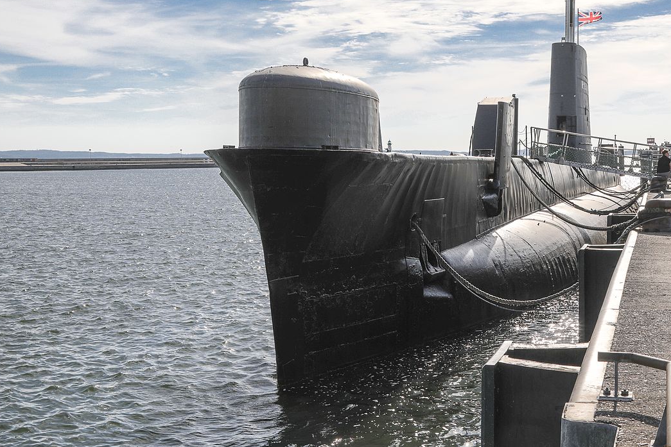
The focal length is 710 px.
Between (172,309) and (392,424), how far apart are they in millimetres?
8469

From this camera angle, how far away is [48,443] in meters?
8.23

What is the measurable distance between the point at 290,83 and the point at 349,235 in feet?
6.95

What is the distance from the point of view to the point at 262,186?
8515 millimetres

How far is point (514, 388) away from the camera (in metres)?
5.22

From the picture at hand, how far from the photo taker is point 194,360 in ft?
37.2

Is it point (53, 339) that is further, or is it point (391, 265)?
point (53, 339)

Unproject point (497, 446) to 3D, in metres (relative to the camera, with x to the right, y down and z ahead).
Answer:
(1.22, 1.68, 5.33)

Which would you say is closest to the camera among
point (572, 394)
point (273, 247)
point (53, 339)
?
point (572, 394)

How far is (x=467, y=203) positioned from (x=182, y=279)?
970cm

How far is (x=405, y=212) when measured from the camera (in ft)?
34.0

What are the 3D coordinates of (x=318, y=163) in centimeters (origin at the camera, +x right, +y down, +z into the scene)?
(-21, -73, 865)

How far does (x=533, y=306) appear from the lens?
12848mm

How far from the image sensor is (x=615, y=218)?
16.6m

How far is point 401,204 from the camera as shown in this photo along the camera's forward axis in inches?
405

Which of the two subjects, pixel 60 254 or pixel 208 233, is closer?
pixel 60 254

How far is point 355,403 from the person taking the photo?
8.49 m

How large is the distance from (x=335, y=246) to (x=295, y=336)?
4.11 ft

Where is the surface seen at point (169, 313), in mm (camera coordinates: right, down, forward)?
(-3446, 1884, 14960)

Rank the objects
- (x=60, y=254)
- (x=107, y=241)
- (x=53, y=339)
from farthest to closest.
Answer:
(x=107, y=241) > (x=60, y=254) > (x=53, y=339)

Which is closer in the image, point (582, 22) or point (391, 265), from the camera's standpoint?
point (391, 265)

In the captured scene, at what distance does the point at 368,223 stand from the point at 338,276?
0.89 m

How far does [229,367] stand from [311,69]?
4.79 meters
